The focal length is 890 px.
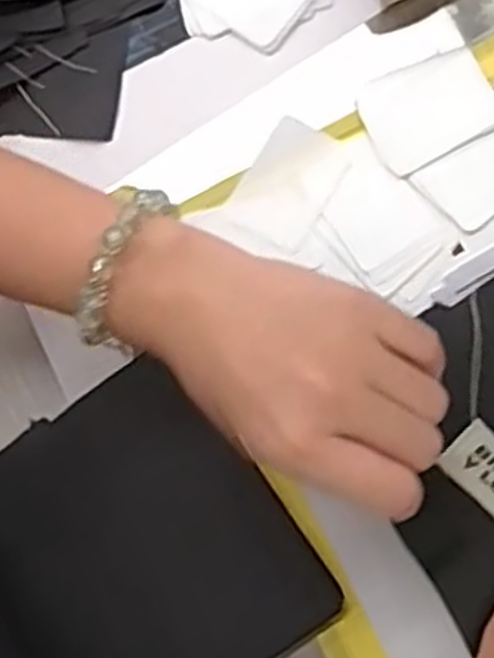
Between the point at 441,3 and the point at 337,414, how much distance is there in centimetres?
25.2

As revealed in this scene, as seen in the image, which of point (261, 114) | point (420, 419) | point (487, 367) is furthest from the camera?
point (261, 114)

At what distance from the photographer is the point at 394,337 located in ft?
1.043

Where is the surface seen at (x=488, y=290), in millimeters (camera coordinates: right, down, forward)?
(109, -17, 390)

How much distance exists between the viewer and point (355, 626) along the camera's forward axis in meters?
0.392

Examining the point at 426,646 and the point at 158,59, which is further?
the point at 158,59

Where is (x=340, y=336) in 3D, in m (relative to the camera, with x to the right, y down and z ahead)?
(0.034, 0.003, 0.313)

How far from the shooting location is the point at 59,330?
42.4 centimetres

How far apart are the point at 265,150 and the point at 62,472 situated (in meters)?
0.177

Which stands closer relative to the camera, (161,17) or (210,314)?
(210,314)

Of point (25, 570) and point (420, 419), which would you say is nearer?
point (420, 419)

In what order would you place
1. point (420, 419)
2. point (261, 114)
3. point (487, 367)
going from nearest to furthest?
point (420, 419) → point (487, 367) → point (261, 114)

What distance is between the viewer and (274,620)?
0.386 m

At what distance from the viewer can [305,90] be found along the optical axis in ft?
1.433

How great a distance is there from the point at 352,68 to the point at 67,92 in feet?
0.474

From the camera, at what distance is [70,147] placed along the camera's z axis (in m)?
0.447

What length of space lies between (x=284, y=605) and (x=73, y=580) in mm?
90

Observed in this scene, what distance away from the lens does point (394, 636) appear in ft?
1.292

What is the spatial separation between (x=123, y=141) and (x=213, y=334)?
0.167m

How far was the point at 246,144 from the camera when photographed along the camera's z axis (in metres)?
0.435

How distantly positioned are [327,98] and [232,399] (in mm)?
188

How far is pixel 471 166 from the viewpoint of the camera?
0.419 m

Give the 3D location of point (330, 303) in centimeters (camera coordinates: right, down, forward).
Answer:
(3.0, -0.9, 31.9)
